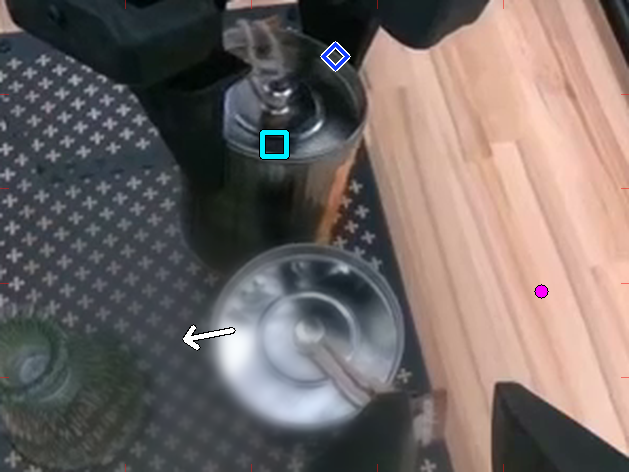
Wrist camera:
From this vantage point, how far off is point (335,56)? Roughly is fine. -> 301 mm.
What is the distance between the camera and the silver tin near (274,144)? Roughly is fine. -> 276 mm.
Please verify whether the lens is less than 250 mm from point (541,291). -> No.
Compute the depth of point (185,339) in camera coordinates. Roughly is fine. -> 357 mm.
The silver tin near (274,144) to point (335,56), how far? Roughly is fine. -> 54 mm.
